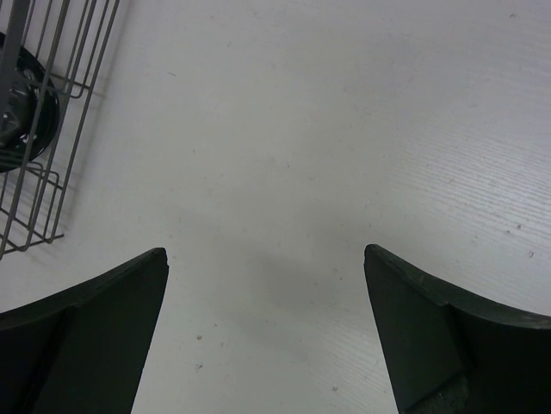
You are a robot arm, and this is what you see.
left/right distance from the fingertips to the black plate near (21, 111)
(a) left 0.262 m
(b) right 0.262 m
(a) left 0.262 m
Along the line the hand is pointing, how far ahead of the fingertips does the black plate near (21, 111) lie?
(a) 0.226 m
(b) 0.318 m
(a) 0.226 m
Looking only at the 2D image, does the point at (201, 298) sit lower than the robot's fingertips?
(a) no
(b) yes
(b) yes
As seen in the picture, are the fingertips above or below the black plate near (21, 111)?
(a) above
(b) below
(b) below
